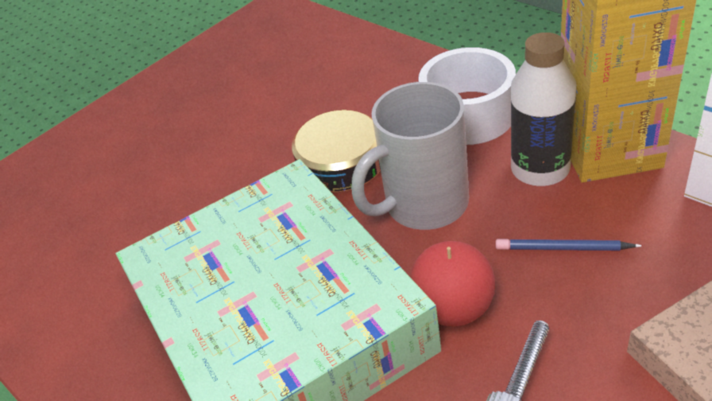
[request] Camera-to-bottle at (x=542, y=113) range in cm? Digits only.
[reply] 59.8
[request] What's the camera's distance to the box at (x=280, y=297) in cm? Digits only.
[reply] 53.3
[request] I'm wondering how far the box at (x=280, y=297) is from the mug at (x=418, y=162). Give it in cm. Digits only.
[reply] 15.2
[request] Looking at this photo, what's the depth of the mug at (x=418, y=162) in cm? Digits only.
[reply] 58.4
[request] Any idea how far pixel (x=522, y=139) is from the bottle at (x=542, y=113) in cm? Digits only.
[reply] 3.6
